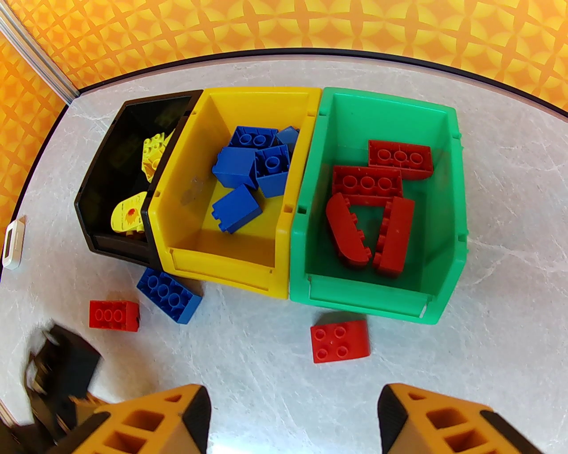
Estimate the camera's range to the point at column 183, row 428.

6.2 cm

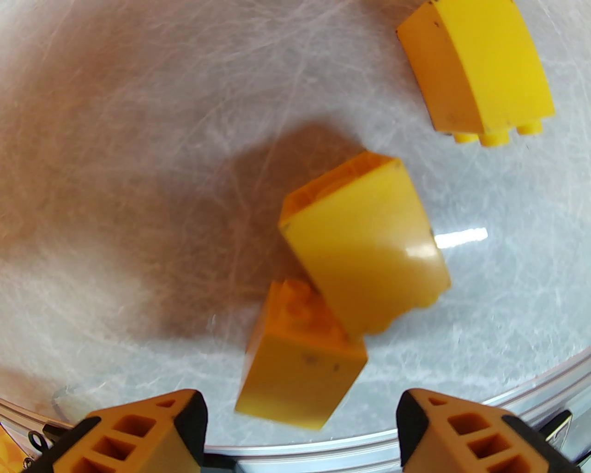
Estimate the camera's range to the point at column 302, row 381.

8.8 cm

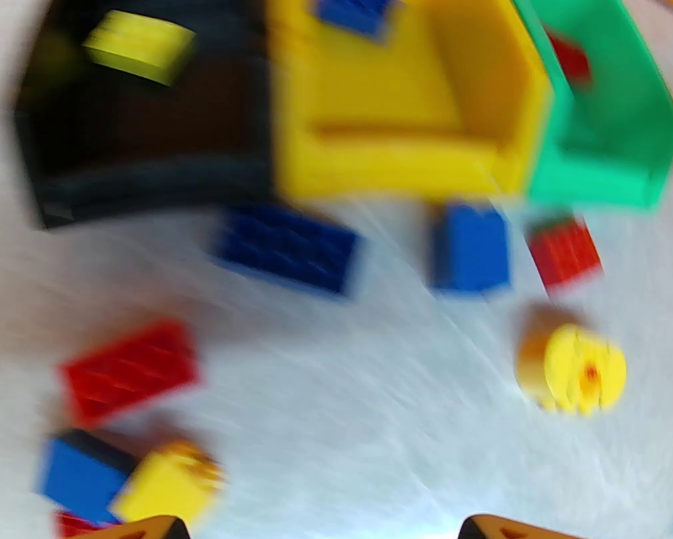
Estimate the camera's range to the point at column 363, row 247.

22.9 cm

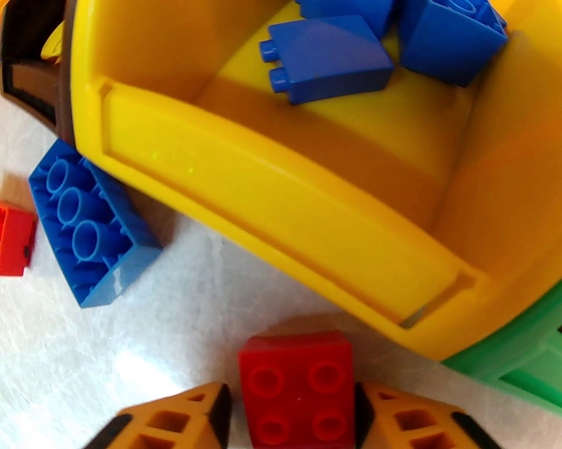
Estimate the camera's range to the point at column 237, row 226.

6.4 cm

